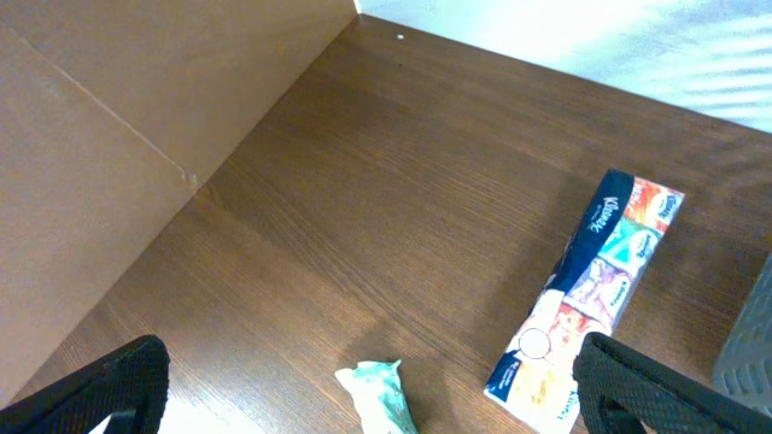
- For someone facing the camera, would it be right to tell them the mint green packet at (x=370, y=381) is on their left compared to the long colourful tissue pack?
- No
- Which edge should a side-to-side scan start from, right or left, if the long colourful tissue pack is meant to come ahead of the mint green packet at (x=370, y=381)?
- Right
